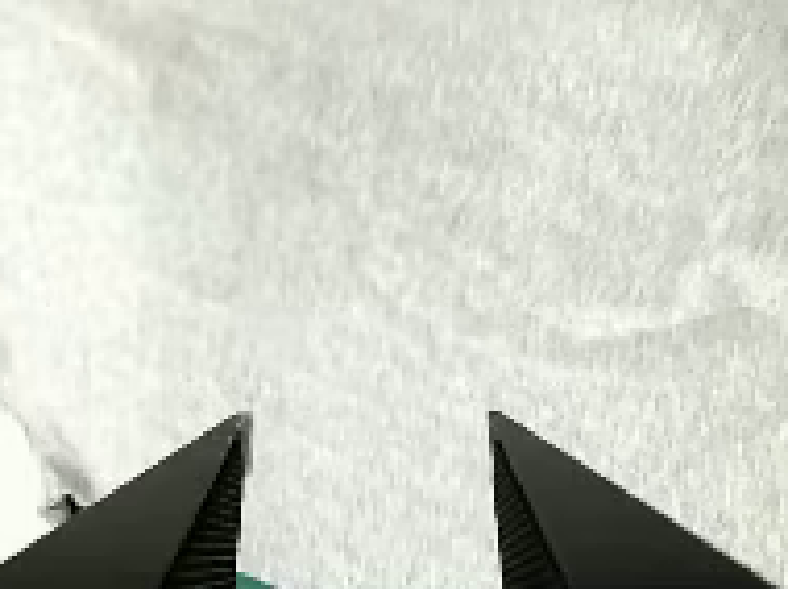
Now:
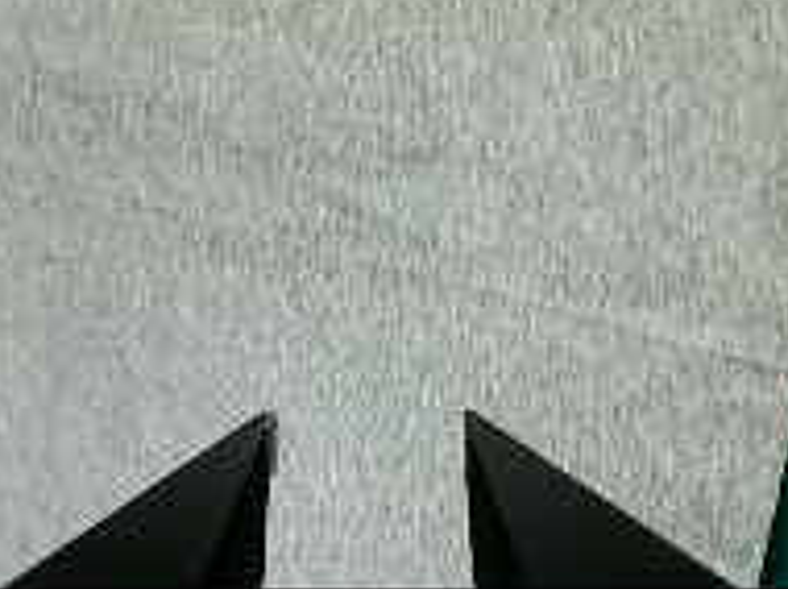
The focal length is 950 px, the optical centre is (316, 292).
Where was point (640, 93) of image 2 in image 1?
out of view
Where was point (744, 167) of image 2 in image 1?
out of view
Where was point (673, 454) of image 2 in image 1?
out of view
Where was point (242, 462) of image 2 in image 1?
on the gripper
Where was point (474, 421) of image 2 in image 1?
on the gripper
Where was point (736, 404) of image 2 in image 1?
out of view
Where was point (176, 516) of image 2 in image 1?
on the gripper
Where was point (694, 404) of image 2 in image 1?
out of view
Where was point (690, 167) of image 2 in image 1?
out of view
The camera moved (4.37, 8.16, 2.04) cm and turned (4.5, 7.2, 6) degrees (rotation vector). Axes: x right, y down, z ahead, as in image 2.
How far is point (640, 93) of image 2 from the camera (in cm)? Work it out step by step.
Match in image 1: out of view, so can't triangulate
Depth by eye: about 27.4 cm
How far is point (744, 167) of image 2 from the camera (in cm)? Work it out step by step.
Match in image 1: out of view, so can't triangulate
Depth by eye: about 26.7 cm
